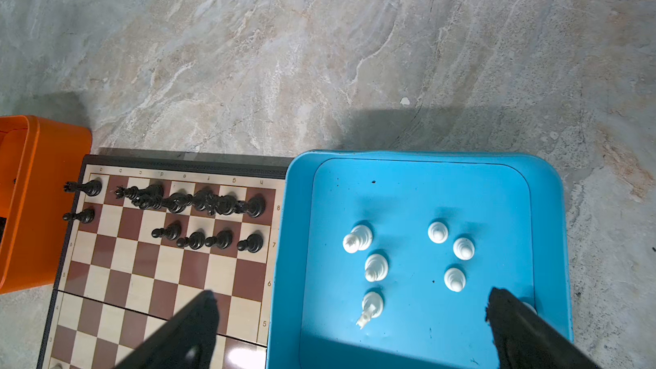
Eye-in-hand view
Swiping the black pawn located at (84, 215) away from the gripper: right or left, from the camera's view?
left

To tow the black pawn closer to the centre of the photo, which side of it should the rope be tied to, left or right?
right

